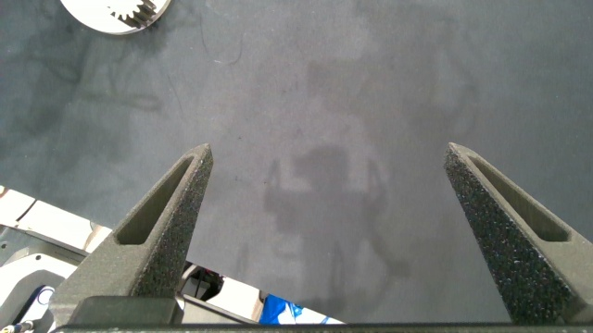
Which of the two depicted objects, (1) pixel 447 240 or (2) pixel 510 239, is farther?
(1) pixel 447 240

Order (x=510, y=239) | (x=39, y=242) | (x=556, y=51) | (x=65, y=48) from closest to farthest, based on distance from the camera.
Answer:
(x=510, y=239) → (x=556, y=51) → (x=65, y=48) → (x=39, y=242)

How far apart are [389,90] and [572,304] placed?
281mm

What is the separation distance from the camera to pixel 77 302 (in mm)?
63

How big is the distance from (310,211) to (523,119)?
0.806 ft

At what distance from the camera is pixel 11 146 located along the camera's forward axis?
0.352 meters

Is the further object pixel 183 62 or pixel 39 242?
pixel 39 242

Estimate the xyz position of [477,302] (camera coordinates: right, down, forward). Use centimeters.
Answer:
(19.8, 15.2, 33.3)

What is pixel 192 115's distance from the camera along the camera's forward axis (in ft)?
1.102

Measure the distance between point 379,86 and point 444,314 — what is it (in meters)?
0.265

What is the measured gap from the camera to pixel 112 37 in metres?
0.334

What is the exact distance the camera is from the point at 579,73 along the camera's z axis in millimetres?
306

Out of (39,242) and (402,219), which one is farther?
(39,242)

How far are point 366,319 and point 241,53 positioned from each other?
331mm

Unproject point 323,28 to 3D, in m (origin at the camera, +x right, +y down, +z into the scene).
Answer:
(0.025, -0.148, 0.319)

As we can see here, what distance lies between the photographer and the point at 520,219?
0.082m

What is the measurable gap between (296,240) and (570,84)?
0.330m

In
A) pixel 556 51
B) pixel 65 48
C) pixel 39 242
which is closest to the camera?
pixel 556 51

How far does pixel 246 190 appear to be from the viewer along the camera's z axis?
339 mm

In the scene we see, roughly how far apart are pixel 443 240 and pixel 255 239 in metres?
0.210

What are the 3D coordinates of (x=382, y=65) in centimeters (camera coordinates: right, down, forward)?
(8.6, -10.8, 31.8)

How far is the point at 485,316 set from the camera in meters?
0.334

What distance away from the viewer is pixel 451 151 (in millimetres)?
117
